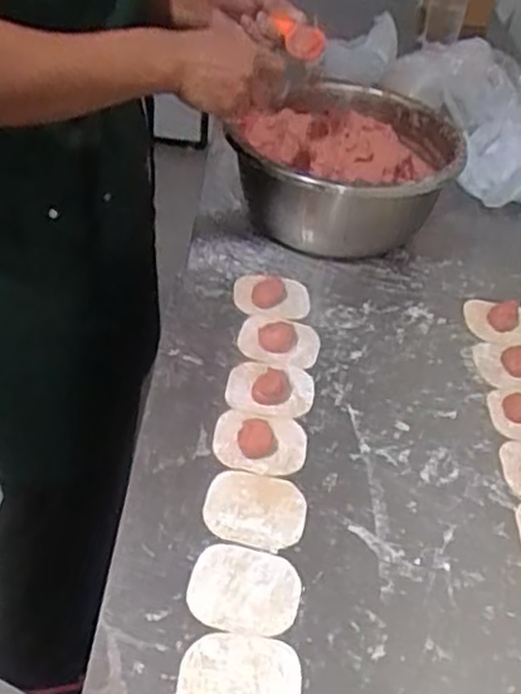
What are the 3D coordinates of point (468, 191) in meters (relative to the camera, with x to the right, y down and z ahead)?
(0.280, -0.208, 1.012)

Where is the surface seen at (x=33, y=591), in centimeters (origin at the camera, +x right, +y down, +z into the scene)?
(-33.1, 35.7, 107.6)

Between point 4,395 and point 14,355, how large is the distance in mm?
63

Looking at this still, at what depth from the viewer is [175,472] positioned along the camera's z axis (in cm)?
64.3

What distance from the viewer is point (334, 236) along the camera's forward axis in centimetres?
89.2

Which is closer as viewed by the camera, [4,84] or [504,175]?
[4,84]

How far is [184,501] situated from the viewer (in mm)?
614

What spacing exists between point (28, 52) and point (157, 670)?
515 mm

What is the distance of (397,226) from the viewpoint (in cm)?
86.2

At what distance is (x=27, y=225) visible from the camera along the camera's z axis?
2.886 feet

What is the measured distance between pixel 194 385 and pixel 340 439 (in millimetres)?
154

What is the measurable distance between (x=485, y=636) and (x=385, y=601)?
7.8 cm

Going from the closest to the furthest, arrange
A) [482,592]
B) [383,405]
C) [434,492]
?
[482,592], [434,492], [383,405]

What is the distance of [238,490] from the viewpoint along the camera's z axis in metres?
0.633

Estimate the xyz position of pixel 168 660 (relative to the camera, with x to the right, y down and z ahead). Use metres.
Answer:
(-0.065, 0.219, 0.509)

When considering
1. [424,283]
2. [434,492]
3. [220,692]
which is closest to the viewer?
[220,692]

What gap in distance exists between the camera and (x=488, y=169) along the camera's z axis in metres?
0.992

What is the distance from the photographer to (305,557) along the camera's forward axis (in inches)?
23.14

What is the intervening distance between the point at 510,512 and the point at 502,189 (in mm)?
523

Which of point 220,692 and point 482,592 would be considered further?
point 482,592

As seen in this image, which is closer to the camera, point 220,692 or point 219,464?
point 220,692

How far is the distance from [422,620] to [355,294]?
1.342ft

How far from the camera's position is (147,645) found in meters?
0.517
